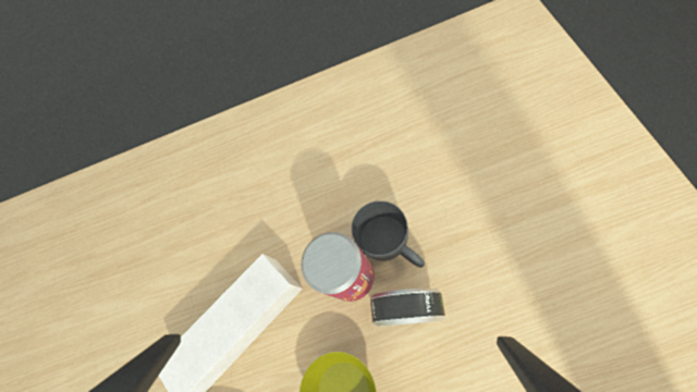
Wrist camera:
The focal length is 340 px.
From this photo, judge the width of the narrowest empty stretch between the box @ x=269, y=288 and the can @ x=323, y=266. Around 3.8 cm
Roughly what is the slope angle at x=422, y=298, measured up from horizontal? Around 26 degrees
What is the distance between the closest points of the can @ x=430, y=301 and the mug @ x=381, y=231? Around 2.9 cm
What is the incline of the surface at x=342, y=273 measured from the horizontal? Around 0 degrees
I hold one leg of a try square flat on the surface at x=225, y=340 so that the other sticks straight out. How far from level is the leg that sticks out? Around 90 degrees
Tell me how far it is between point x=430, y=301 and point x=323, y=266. Around 12.2 cm
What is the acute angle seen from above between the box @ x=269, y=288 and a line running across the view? Around 46 degrees
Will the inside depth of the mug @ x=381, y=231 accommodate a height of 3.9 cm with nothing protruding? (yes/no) Yes
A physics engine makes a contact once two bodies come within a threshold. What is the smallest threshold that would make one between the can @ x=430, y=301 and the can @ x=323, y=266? Around 1.3 cm
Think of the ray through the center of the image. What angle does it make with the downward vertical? Around 24 degrees
